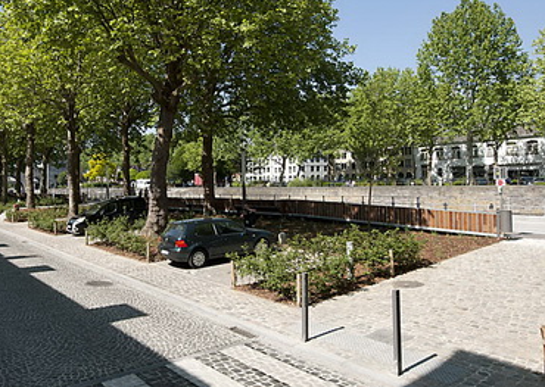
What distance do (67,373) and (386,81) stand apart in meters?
60.1

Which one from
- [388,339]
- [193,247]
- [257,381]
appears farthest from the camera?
[193,247]

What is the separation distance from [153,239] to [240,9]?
9324 millimetres

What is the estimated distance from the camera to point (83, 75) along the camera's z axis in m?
22.9

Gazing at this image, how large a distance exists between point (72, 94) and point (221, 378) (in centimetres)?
2316

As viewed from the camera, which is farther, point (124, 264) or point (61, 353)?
point (124, 264)

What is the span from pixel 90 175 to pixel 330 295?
70.1m

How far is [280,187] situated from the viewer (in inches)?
2366

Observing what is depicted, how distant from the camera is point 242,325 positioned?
29.6ft

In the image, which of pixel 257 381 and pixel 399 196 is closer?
pixel 257 381

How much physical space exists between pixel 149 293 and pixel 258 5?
1122 centimetres

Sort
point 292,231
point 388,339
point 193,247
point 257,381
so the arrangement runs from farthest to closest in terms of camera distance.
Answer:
point 292,231 > point 193,247 > point 388,339 > point 257,381

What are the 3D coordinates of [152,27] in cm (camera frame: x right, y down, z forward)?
(-420, -580, 1543)

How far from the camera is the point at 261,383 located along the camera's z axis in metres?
6.42

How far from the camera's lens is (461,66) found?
46664 millimetres

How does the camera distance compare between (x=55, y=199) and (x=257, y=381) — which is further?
(x=55, y=199)

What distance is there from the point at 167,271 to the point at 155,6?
9.13 m

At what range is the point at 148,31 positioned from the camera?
15156 millimetres

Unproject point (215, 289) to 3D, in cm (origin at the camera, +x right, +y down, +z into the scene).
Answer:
(-153, 254, 1196)

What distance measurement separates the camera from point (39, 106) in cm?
2459

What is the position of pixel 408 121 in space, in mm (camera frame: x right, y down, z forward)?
(15621, -8451, 55940)

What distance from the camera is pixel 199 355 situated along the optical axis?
7.39m

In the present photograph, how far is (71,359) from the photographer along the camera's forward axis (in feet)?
22.7
